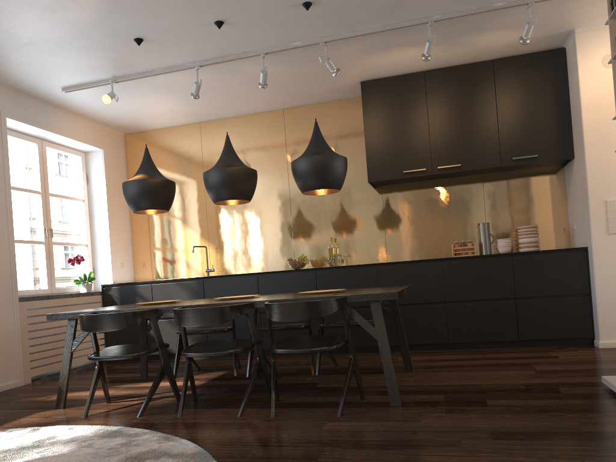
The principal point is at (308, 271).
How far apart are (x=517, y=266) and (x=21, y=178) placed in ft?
68.2

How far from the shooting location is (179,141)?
6.58m

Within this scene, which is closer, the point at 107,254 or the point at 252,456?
the point at 252,456

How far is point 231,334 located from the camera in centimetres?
566

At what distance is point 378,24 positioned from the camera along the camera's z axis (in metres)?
4.28

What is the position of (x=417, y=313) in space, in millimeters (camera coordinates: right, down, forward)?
(1059, 408, 5158)

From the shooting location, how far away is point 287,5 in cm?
388

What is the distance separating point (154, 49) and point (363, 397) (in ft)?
10.8

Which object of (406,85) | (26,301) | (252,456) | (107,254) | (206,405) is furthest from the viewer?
(107,254)

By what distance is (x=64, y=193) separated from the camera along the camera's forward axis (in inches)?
1915

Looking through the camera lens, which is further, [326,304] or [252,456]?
[326,304]

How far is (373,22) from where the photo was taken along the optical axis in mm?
4242

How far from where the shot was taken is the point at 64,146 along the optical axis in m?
6.05

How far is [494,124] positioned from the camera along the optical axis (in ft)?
17.0

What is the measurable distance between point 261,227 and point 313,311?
342cm

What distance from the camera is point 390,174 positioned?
5.44 metres

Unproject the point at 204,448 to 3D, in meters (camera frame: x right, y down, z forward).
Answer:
(-0.51, 0.88, 2.62)

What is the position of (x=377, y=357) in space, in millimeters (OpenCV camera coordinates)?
(657, 813, 5029)

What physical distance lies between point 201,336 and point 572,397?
12.5ft

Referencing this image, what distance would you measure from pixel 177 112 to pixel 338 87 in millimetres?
1863

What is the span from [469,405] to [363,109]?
3478 mm

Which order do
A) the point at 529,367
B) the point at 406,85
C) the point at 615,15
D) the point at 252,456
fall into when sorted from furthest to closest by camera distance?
the point at 406,85 → the point at 529,367 → the point at 615,15 → the point at 252,456

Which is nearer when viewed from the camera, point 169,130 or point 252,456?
point 252,456
